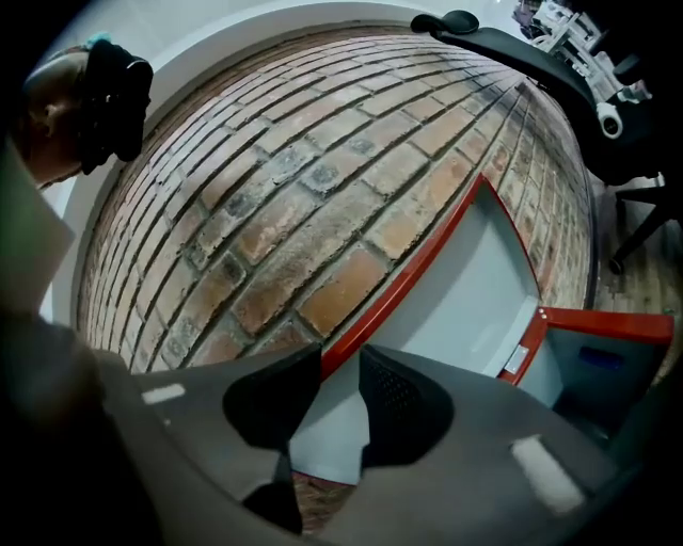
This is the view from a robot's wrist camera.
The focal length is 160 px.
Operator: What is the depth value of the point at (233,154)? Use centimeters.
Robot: 20.3 cm
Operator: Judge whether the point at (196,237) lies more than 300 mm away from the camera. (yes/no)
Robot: no
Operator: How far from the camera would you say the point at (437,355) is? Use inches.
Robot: 7.0 in
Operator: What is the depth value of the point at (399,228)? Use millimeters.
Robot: 195 mm
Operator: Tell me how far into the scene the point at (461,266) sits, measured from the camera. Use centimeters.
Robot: 19.2 cm
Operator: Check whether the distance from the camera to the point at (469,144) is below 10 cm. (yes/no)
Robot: no
